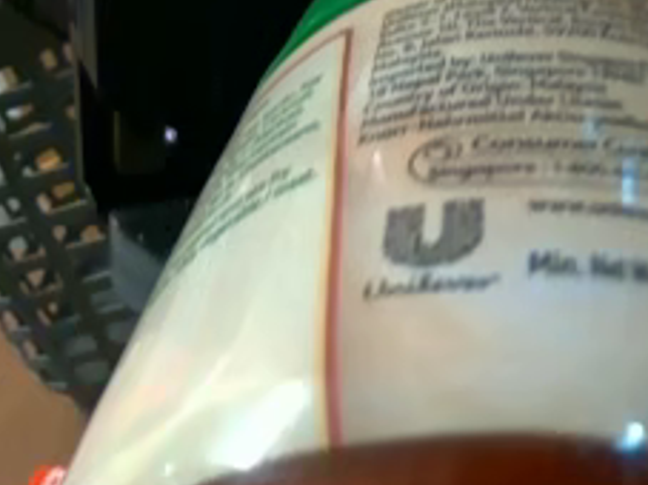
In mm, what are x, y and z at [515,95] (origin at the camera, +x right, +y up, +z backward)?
(13, 10, -64)

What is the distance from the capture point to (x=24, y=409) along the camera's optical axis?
65.0 cm

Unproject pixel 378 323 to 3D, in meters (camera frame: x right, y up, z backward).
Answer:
(0.003, -0.005, -0.052)

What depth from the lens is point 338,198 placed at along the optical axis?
61mm

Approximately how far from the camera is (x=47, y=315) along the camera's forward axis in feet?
1.768

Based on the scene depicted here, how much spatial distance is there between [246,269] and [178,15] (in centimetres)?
8.6

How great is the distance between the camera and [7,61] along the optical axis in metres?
0.449

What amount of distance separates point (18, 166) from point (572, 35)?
1.478 feet

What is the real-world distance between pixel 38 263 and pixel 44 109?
9.7cm

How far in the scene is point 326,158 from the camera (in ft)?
0.214

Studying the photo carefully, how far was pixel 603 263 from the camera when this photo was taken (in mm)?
52

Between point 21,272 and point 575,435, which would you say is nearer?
point 575,435

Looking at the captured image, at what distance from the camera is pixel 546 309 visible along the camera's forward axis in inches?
1.96

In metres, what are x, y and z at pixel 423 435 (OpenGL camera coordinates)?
(0.005, -0.010, -0.046)

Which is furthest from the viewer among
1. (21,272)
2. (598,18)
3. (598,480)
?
(21,272)

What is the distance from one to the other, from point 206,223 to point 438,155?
2.1 cm

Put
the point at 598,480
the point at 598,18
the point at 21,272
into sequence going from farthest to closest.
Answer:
the point at 21,272 → the point at 598,18 → the point at 598,480

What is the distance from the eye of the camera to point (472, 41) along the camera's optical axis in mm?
71

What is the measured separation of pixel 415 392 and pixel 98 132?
4.98 inches

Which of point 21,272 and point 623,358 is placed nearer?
point 623,358

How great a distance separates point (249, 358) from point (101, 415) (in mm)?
16

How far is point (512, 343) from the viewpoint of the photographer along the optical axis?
1.91 inches

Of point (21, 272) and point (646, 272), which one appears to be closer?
point (646, 272)
